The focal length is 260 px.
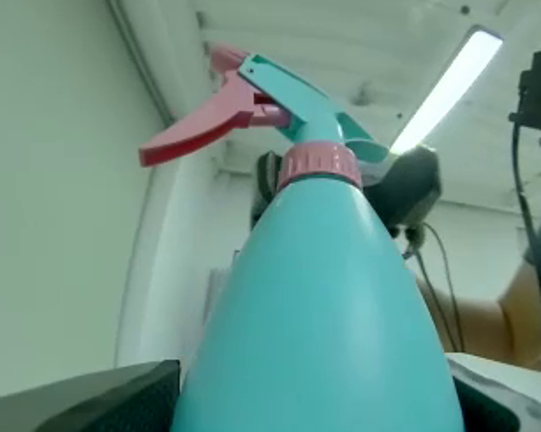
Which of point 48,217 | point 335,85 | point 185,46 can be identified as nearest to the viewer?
point 48,217

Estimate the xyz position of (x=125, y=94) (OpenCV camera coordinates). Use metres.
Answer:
(-0.904, -0.755, 1.500)

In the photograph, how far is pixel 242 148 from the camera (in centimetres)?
309.6

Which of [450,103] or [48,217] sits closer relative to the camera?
[48,217]

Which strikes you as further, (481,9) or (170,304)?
(170,304)

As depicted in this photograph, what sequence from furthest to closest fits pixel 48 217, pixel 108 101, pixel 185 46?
pixel 185 46 > pixel 108 101 > pixel 48 217

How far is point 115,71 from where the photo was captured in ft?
4.44

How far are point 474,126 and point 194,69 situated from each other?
2.40 metres

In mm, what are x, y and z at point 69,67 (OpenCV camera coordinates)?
(-941, -687, 1015)

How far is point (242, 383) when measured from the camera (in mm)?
64

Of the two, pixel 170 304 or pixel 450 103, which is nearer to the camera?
pixel 450 103

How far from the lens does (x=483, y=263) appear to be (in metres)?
2.68

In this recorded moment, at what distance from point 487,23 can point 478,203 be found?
238.4 centimetres

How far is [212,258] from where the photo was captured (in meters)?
2.82

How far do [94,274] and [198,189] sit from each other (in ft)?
4.28

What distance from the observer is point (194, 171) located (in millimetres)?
2390

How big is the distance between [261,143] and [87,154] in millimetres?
1923

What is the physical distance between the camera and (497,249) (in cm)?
273.7

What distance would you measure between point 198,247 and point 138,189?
3.379 feet

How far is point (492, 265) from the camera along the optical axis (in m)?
2.67

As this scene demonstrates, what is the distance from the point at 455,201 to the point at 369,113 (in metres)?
1.79

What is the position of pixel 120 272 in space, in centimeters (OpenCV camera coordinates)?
(-103.3, 37.8, 170.4)

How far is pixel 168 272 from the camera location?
2.04 m
